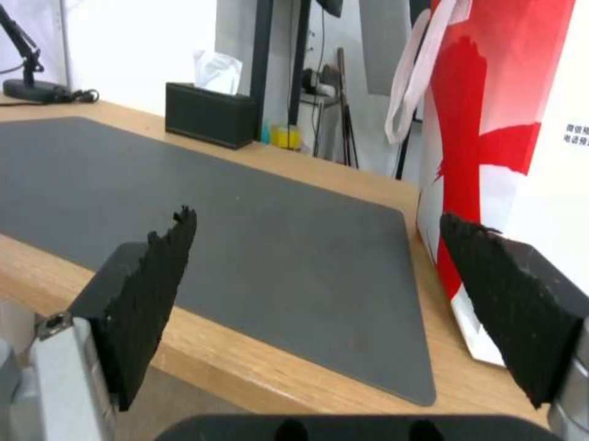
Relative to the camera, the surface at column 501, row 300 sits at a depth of 0.095 m.
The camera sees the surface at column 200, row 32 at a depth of 0.853 m.
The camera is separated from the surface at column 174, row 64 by 0.897 m.
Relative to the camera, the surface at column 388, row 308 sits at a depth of 0.328 m.
